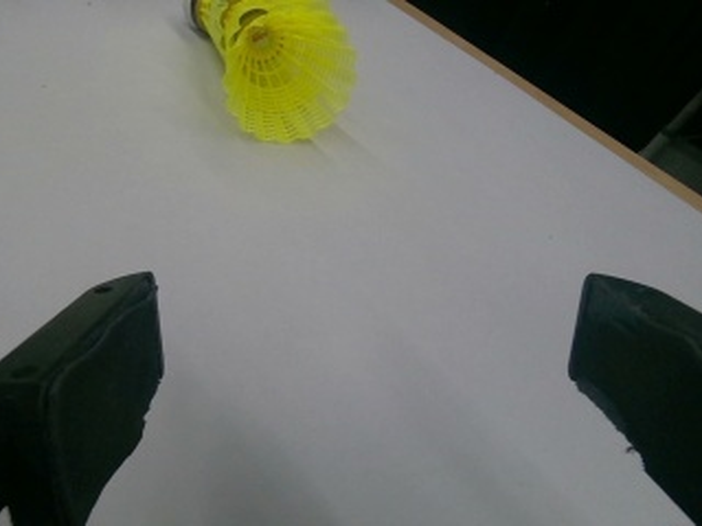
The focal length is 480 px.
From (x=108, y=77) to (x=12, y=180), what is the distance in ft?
0.29

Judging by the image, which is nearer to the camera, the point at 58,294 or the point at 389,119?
the point at 58,294

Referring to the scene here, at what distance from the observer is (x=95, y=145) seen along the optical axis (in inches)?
7.56

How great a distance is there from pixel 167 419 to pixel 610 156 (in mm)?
373

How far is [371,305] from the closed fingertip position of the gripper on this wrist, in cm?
7.4

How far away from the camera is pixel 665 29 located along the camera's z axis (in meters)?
1.32

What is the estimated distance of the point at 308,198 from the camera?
216 mm

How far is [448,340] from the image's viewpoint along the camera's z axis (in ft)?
0.61

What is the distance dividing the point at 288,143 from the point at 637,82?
60.18 inches

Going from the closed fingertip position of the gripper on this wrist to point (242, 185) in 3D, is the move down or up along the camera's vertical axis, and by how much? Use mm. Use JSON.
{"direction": "up", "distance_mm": 41}

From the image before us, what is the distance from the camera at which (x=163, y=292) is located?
0.16 meters

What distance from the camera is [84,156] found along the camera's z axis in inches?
7.30

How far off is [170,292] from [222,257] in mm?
26

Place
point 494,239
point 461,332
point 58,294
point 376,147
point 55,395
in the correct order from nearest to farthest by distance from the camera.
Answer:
point 55,395 → point 58,294 → point 461,332 → point 494,239 → point 376,147

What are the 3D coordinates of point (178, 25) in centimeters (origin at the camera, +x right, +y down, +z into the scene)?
(-10.8, -14.9, 29.0)

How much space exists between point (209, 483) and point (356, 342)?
0.07 meters

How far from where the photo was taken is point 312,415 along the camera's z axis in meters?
0.15

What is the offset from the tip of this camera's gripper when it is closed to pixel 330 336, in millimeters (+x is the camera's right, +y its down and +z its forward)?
(-10, 19, 55)

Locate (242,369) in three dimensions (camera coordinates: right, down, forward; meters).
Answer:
(-0.034, 0.033, 0.148)

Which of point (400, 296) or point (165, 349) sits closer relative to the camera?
point (165, 349)

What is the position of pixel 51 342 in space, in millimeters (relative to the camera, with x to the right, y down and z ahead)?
(-43, 12, 66)

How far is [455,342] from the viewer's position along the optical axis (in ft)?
0.61

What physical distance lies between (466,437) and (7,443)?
135 millimetres

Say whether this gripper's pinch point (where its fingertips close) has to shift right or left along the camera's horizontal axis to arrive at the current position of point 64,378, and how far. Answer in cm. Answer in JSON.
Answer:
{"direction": "left", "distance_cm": 4.0}

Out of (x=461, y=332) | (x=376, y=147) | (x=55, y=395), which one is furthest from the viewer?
(x=376, y=147)

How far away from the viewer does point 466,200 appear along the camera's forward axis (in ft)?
0.86

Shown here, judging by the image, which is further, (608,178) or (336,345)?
(608,178)
